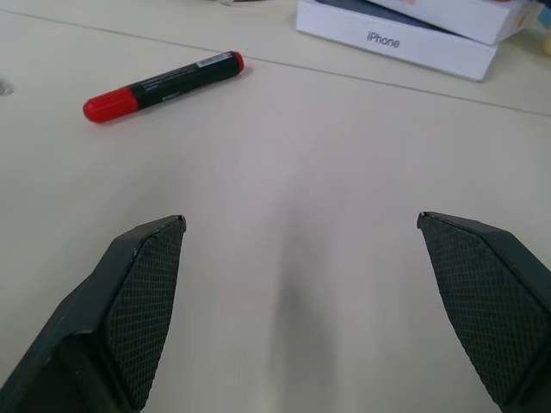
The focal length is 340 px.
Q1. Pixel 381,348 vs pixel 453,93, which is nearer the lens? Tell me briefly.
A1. Looks like pixel 381,348.

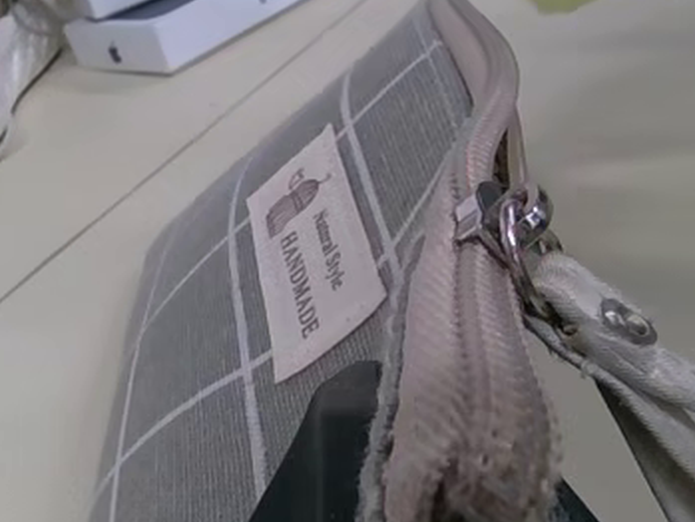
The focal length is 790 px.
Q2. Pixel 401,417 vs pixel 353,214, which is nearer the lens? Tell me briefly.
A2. Looks like pixel 401,417.

